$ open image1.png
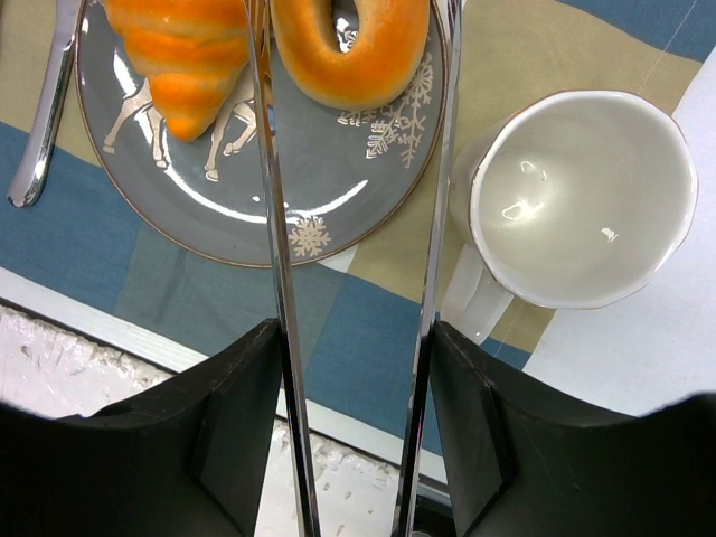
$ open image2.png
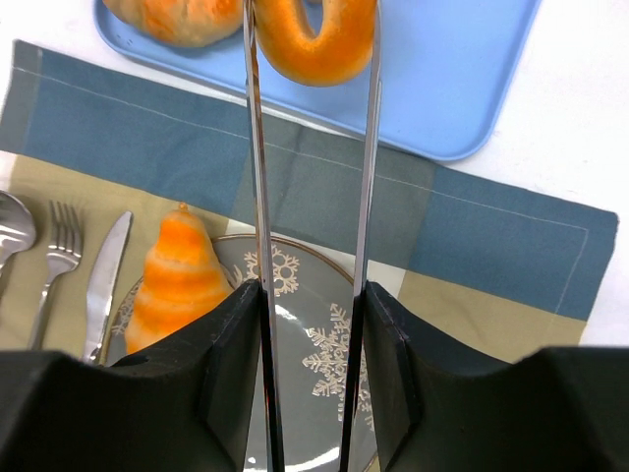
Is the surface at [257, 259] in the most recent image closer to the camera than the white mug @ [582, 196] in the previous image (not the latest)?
No.
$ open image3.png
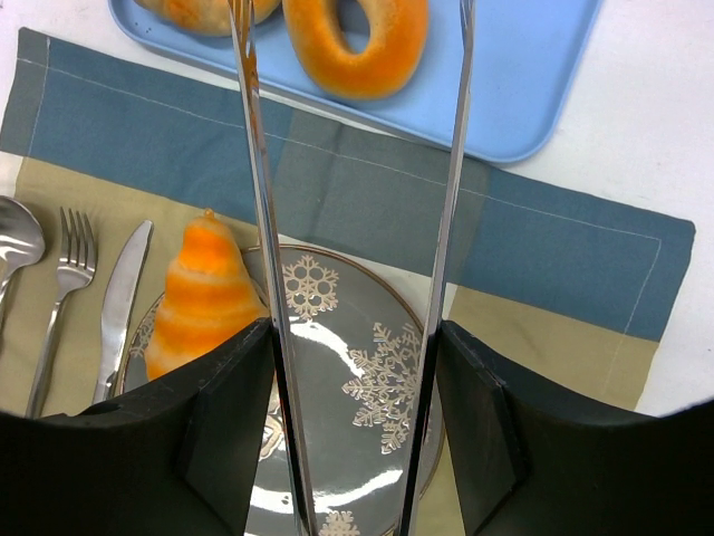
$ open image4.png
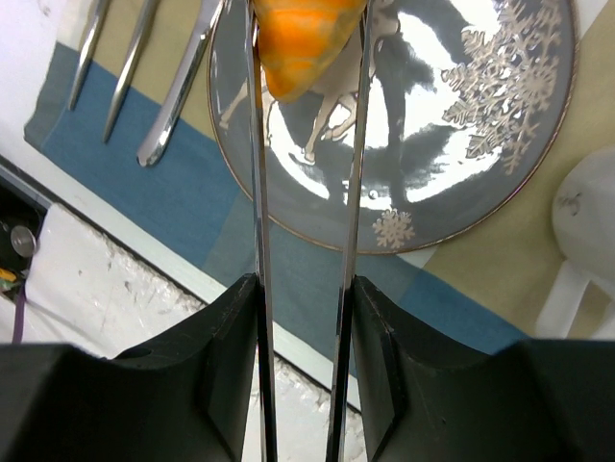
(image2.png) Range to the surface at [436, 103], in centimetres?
~28.2 centimeters.
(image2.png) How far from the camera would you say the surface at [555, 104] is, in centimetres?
~27.8 centimeters.
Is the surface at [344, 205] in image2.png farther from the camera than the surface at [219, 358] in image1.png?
Yes.
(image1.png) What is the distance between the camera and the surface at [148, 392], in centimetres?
~8.6 centimeters.
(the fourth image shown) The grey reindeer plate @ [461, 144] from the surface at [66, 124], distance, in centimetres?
~31.2 centimeters.
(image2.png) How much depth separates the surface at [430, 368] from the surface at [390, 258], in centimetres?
~22.4 centimeters.
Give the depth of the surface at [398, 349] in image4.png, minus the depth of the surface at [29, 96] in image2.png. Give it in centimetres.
-22.2 centimeters.
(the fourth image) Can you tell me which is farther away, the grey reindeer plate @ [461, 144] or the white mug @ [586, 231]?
The grey reindeer plate.
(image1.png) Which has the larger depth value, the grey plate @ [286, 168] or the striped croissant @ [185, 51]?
The grey plate.
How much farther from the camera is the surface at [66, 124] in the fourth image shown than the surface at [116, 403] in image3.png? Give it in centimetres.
24.0 centimeters.
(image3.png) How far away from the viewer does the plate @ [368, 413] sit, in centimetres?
~29.3 centimeters.
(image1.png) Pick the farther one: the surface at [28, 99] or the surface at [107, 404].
The surface at [107, 404].
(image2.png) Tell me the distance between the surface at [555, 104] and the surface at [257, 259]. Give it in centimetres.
~24.4 centimeters.
